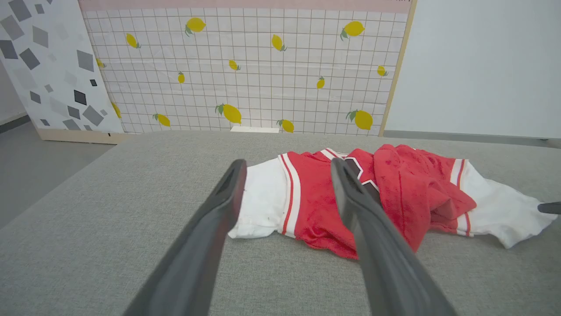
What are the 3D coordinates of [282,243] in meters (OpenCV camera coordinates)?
(0.003, 0.098, 0.222)

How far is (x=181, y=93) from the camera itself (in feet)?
3.07

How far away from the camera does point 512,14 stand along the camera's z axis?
831mm

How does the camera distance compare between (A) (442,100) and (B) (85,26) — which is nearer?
(B) (85,26)

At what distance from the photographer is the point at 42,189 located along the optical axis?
83.1 centimetres

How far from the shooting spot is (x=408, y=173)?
0.22m

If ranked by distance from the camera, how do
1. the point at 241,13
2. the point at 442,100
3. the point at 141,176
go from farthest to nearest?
the point at 442,100 → the point at 241,13 → the point at 141,176

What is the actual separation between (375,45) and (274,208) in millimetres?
788

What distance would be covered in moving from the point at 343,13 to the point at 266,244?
0.81m

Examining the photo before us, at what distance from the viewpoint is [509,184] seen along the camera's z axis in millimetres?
306

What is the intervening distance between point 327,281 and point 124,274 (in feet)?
0.63

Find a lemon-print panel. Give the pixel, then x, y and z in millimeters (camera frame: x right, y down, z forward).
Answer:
(263, 66), at (-65, -334, 851)

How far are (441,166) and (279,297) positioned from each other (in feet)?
0.97

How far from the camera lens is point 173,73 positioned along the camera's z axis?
893 mm

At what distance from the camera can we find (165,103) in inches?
38.07

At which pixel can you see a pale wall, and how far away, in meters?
[482,66], 0.946 meters

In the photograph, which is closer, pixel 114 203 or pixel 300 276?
pixel 300 276

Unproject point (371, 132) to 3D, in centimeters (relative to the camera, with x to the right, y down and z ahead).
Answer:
(40.9, -7.9, 95.5)

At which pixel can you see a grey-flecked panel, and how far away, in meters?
(48, 66), 0.909 meters

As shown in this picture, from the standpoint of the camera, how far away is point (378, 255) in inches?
2.37
